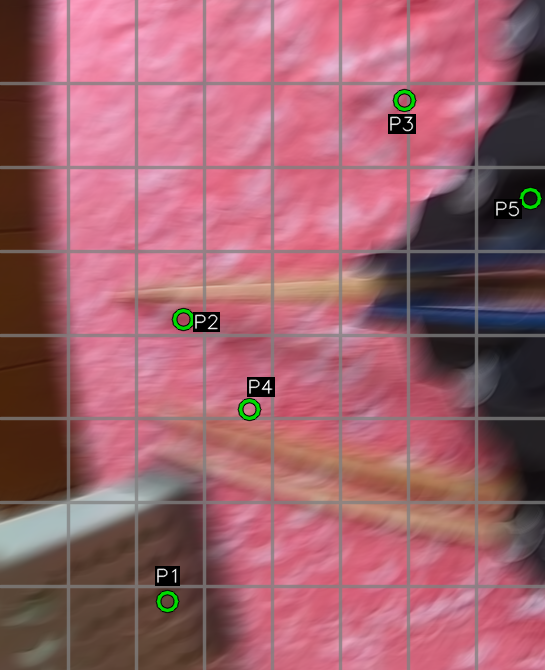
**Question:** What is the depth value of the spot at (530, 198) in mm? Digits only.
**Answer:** 70

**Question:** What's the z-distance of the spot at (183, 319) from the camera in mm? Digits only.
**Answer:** 258

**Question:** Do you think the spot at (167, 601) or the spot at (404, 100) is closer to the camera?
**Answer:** spot at (404, 100)

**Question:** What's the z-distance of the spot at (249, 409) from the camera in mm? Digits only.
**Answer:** 235

